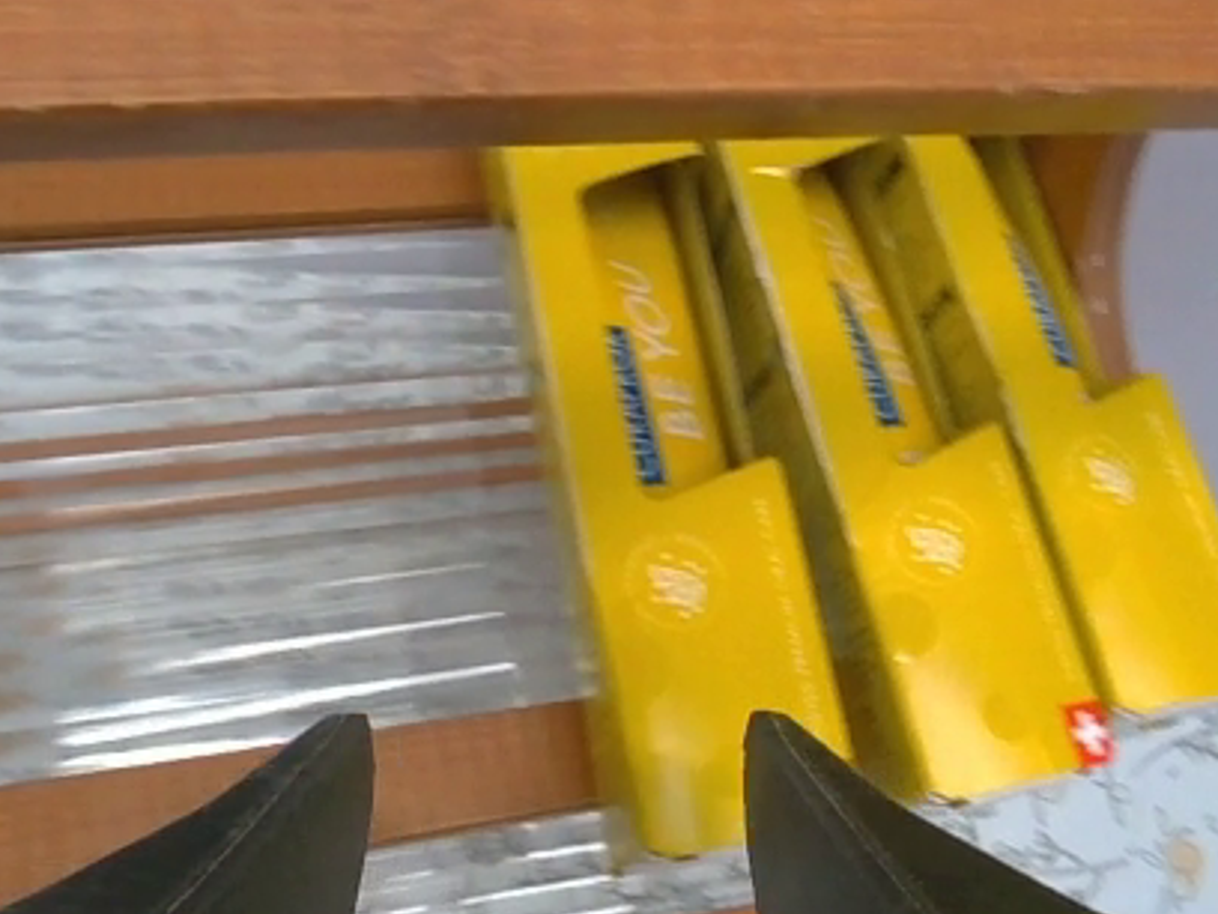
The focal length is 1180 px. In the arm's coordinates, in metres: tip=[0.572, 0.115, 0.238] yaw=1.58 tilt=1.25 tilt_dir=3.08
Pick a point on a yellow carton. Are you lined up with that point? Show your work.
Yellow carton: pixel (694, 569)
Spot straight below the gripper: (488, 822)
Gap right in the image ≈ 0.026 m
Gap up in the image ≈ 0.036 m
Image right, in the arm's axes = (cos(yaw), sin(yaw)) = (cos(1.58), sin(1.58)) = (-0.009, 1.000)
Image up, in the arm's axes = (-sin(yaw), cos(yaw)) = (-1.000, -0.009)
Move = gap right * image right + gap up * image up = 0.026 * (-0.009, 1.000) + 0.036 * (-1.000, -0.009) = (-0.036, 0.026) m
Target = tip + move = (0.572, 0.115) + (-0.036, 0.026) = (0.536, 0.141) m
Distance to move = sqrt((-0.036)^2 + 0.026^2) = 0.044 m
Lined up (within 0.02 m)? 0.044 >= 0.02, so no
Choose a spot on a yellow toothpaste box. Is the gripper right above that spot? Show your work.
Yellow toothpaste box: pixel (1138, 533)
Spot straight below the gripper: (488, 822)
Gap right in the image ≈ 0.107 m
Gap up in the image ≈ 0.048 m
Image right, in the arm's axes = (cos(yaw), sin(yaw)) = (cos(1.58), sin(1.58)) = (-0.009, 1.000)
Image up, in the arm's axes = (-sin(yaw), cos(yaw)) = (-1.000, -0.009)
Move = gap right * image right + gap up * image up = 0.107 * (-0.009, 1.000) + 0.048 * (-1.000, -0.009) = (-0.049, 0.107) m
Target = tip + move = (0.572, 0.115) + (-0.049, 0.107) = (0.523, 0.222) m
Distance to move = sqrt((-0.049)^2 + 0.107^2) = 0.118 m
Lined up (within 0.02 m)? 0.118 >= 0.02, so no
